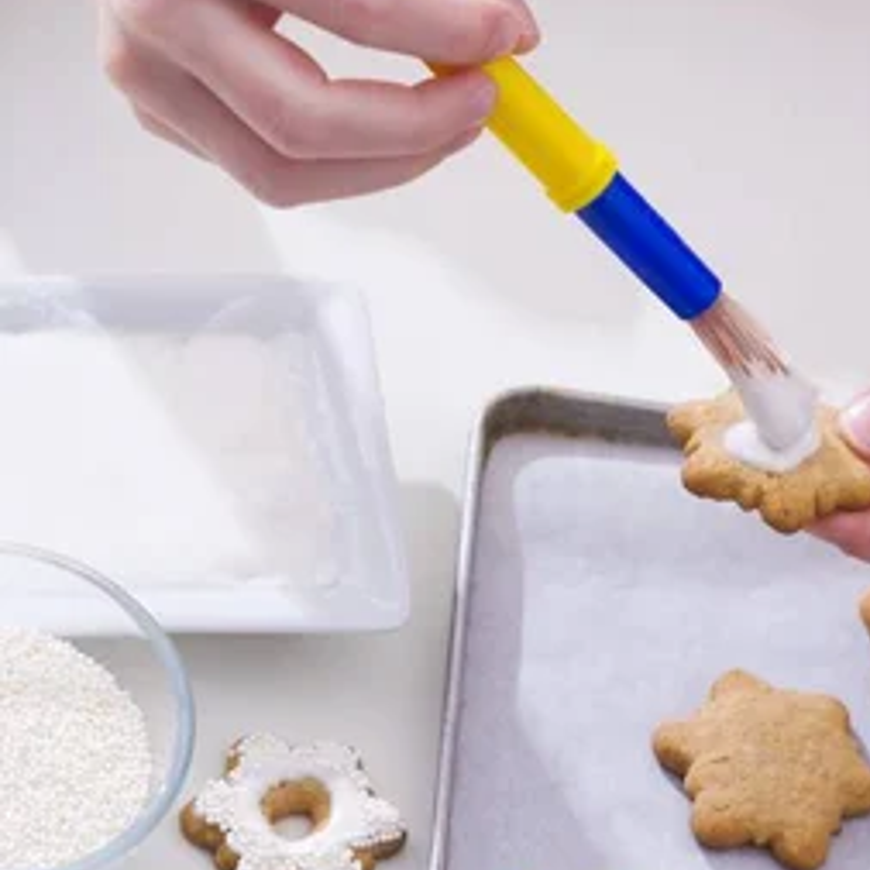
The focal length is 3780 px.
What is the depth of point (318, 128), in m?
0.846
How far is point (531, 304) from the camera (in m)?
1.036
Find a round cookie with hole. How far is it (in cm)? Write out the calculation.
Position in the image: (294, 827)
Edge pixels: (187, 802), (400, 847)
Size in the image = √((400 - 187)² + (847 - 802)²) = 218 px
Real size ≈ 5.2 cm
Distance = focal length · real size / size in the image = 3780 · 5.2 / 218 = 90.2 cm
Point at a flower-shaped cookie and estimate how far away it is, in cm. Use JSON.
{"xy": [768, 768], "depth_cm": 91.2}
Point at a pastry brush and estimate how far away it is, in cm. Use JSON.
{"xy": [555, 149], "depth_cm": 84.1}
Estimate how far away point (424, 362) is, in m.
1.017
